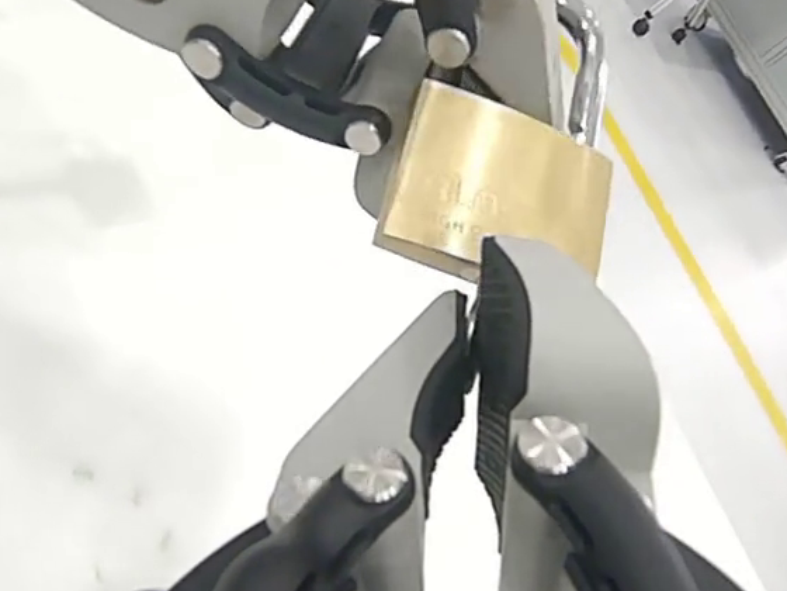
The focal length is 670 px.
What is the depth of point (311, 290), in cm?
35.3
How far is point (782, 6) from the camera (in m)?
2.80
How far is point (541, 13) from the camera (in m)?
0.12
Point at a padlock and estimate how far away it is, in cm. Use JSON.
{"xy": [475, 169], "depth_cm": 12.6}
